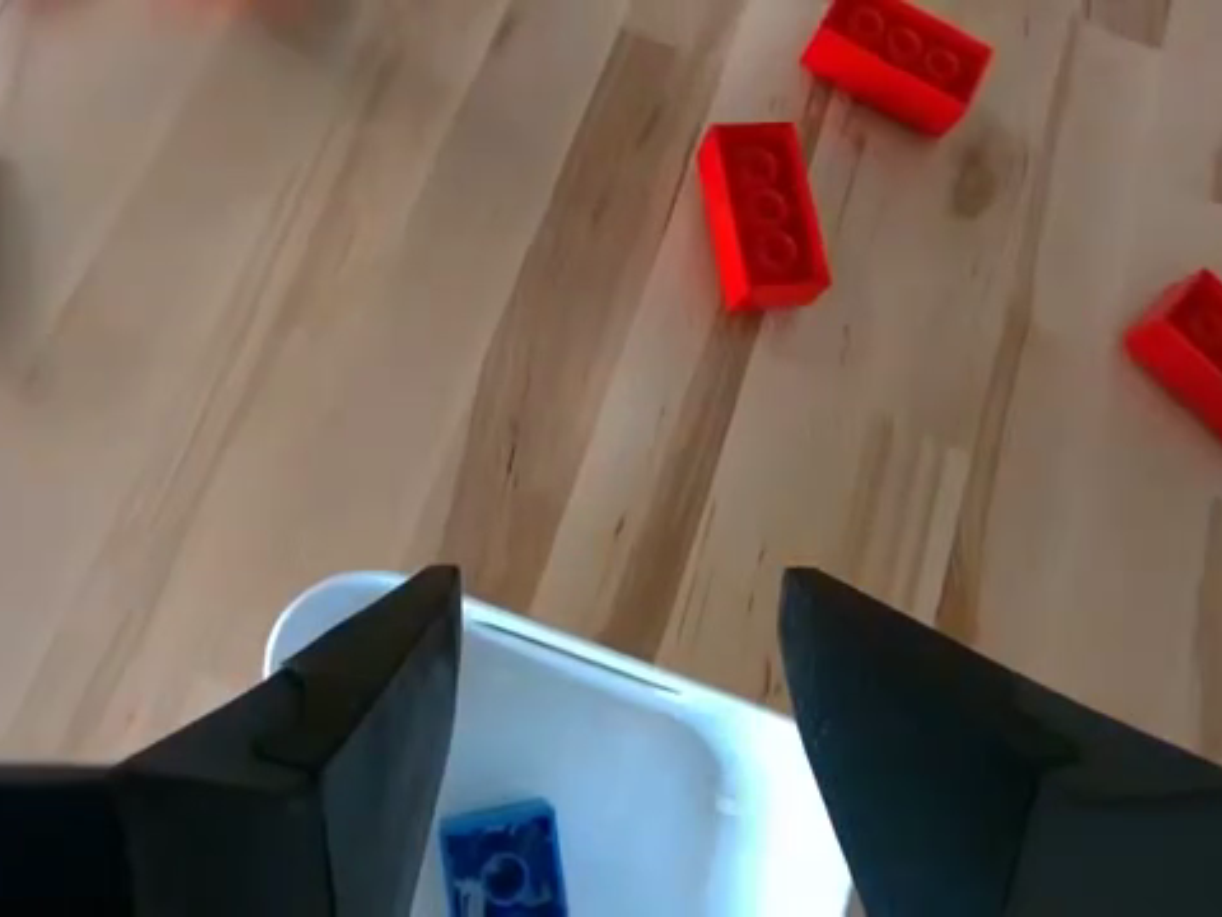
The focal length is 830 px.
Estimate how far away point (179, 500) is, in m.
0.260
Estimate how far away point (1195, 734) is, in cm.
28.3
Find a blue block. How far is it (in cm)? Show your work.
Position in the image: (497, 854)
Opposite edges: (444, 869), (558, 856)
Apparent size = √((558 − 444)² + (869 − 856)²) = 115 px
Actual size ≈ 3.1 cm
Distance from the camera = focal length × actual size ÷ apparent size = 830 × 3.1 ÷ 115 = 22.4 cm
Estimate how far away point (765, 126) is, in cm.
28.9
